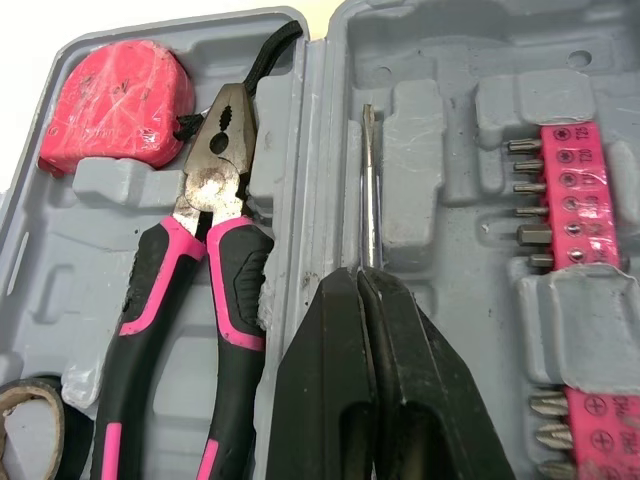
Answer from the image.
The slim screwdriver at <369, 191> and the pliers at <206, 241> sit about 61 mm from each other.
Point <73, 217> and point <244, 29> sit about 106 mm from each other.
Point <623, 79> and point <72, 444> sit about 224 mm from each other.
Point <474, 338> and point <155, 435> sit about 106 mm from each other.
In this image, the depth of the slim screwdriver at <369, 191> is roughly 130 mm.
